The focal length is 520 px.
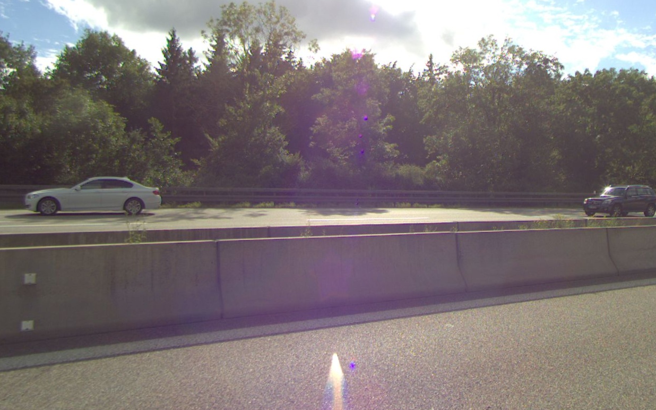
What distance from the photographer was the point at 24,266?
5.19 metres

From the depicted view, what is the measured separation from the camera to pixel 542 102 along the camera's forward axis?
5022cm

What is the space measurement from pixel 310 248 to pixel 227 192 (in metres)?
22.7

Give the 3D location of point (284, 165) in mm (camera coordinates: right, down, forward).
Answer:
(-2926, -2581, 36008)

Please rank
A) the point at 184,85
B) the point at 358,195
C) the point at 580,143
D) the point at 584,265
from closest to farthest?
the point at 584,265
the point at 358,195
the point at 580,143
the point at 184,85

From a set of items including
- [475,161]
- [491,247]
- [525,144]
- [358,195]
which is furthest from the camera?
[525,144]

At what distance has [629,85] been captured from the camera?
5014cm

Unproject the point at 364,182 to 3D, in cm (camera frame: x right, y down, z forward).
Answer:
(269, -155, 3751)

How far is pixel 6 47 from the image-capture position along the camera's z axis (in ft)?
148

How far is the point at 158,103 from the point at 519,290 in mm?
58782

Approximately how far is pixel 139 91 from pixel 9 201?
37350mm

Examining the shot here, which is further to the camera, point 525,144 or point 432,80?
point 432,80

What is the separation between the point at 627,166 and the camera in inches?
1943

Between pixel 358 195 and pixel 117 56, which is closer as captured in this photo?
pixel 358 195

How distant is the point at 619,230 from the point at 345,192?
2896 centimetres

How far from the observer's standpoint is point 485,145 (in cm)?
4194

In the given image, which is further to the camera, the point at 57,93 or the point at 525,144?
the point at 525,144

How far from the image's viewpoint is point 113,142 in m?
31.2

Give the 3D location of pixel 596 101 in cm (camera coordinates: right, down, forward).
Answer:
(2549, -947, 4792)

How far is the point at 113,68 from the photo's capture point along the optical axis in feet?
185

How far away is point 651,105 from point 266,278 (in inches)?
2351

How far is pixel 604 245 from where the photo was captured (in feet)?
30.1

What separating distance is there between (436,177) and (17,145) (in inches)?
1103
